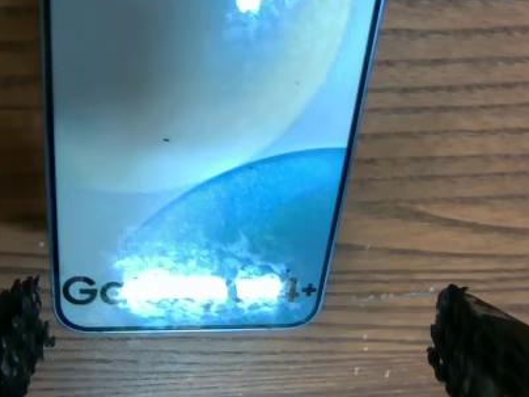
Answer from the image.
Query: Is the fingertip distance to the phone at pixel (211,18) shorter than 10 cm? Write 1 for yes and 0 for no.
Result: 1
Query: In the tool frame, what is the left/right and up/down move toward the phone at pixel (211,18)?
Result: left by 0.6 cm, up by 6.0 cm
